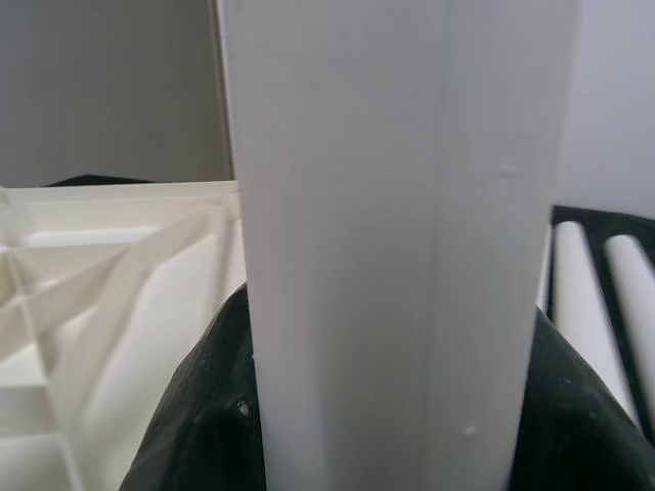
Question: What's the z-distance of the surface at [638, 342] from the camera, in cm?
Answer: 30.7 cm.

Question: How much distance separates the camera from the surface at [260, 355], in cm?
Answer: 5.9 cm.

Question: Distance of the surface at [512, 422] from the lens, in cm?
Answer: 6.0 cm.

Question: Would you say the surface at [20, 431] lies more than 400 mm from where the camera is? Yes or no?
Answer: No.

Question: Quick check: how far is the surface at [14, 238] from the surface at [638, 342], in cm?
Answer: 57.9 cm.

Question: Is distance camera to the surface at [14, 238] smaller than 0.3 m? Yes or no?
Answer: No.

